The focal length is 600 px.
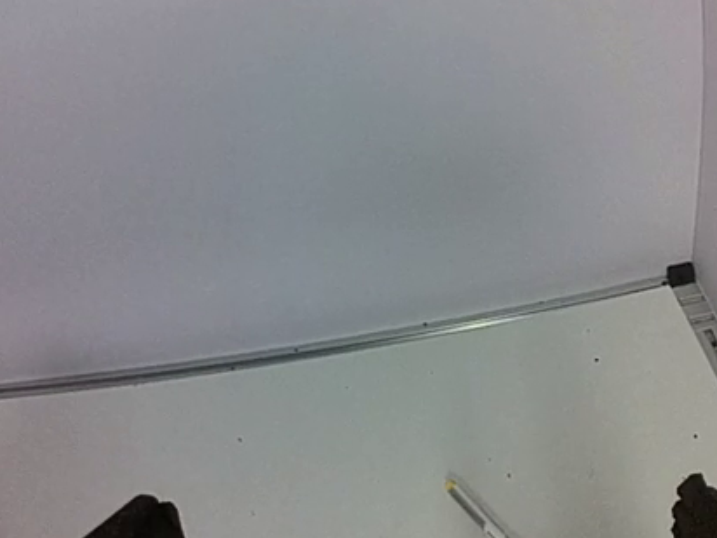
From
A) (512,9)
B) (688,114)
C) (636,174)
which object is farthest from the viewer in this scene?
(636,174)

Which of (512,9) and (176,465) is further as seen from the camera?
(176,465)

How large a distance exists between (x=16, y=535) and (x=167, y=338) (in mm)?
304

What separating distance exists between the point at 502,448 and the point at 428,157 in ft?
0.887

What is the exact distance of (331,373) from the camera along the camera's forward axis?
0.635 m

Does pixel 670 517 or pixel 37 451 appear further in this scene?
pixel 37 451

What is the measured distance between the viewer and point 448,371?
0.590m

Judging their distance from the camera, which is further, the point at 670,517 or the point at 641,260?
the point at 641,260

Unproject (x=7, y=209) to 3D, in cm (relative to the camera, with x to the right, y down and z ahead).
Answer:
(-40.4, -6.1, 60.9)

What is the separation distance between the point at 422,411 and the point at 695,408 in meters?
0.254

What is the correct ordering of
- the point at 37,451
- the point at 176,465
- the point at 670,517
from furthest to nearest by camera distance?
the point at 37,451 → the point at 176,465 → the point at 670,517

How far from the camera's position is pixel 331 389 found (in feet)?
2.020

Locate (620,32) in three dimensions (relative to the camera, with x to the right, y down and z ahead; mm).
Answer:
(221, -202, 449)

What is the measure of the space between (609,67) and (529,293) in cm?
26.2

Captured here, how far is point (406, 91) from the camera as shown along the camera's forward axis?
1.642ft

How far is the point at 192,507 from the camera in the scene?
0.542 m

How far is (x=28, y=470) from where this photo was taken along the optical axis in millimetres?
635

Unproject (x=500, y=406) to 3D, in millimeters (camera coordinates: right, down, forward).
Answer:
(130, 129, 537)

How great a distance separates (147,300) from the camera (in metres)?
0.674

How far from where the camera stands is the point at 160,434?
2.071 ft

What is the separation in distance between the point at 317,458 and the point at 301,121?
31.3 centimetres

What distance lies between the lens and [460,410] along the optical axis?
549 millimetres
